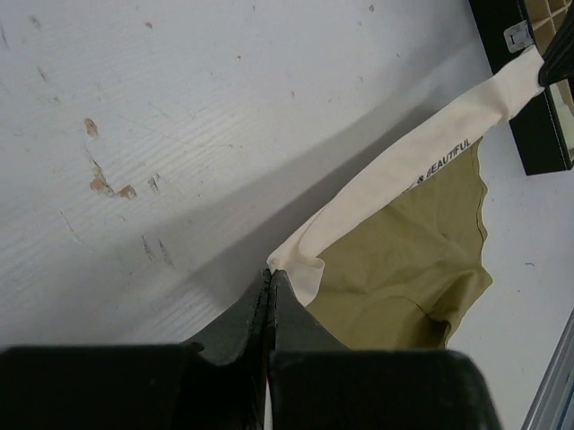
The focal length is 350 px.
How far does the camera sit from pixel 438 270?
1.088 feet

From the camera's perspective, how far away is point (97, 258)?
180 millimetres

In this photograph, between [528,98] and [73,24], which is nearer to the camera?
[73,24]

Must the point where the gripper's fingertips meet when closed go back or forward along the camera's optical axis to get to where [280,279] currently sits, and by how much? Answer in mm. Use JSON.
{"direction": "back", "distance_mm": 20}

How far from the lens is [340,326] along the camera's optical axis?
0.261 meters

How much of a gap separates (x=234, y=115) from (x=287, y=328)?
0.571 feet

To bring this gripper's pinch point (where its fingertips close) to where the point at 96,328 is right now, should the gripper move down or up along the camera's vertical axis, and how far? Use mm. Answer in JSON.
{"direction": "down", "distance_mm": 32}

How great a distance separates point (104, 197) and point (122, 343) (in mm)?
78

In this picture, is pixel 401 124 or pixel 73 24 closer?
pixel 73 24

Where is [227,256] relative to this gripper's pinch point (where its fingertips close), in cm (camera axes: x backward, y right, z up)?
(-7.1, -3.3, 0.0)

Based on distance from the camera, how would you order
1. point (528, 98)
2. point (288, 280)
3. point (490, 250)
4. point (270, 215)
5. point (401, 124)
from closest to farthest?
point (288, 280) < point (270, 215) < point (528, 98) < point (401, 124) < point (490, 250)

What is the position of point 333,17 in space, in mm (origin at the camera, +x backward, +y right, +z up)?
(-280, 33, 162)

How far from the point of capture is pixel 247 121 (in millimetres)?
232

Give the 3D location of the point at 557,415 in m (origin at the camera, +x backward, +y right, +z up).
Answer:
(-0.453, 0.346, -0.258)

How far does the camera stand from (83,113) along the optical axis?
18.0 centimetres

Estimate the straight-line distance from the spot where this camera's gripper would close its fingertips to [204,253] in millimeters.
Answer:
78

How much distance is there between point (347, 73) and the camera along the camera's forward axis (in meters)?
0.285

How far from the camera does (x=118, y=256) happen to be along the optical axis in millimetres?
185

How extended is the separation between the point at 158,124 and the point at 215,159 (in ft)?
0.127

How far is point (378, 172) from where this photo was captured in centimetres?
22.7

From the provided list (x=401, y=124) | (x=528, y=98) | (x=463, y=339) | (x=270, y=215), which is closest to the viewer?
(x=270, y=215)

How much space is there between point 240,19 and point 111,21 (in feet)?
0.270

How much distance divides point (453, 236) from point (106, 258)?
0.309 m

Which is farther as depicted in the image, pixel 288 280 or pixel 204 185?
pixel 204 185

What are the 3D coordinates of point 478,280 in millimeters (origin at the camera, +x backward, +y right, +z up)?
(-363, 194, -66)

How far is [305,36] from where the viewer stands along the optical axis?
0.263 metres

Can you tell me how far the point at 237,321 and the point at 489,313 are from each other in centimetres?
38.4
